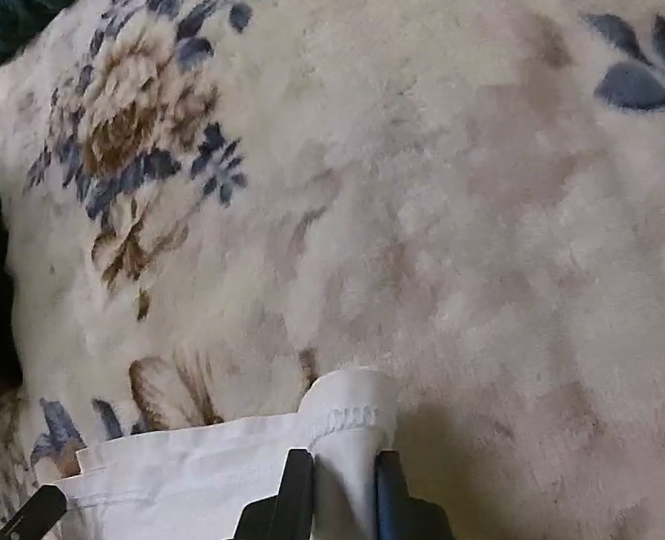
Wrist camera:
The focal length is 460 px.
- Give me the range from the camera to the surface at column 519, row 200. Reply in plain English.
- 14.2 centimetres, roughly.
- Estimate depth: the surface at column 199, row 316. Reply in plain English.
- Approximately 20.6 centimetres.
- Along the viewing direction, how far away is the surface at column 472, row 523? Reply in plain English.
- 13.5 centimetres.
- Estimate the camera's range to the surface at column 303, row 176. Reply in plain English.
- Somewhere near 18.2 centimetres.
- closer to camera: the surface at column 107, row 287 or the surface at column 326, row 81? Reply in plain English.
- Closer: the surface at column 326, row 81
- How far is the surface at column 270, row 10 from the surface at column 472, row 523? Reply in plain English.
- Best guess: 23.9 centimetres.
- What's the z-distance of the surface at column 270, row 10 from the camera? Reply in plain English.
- Depth: 20.1 centimetres.
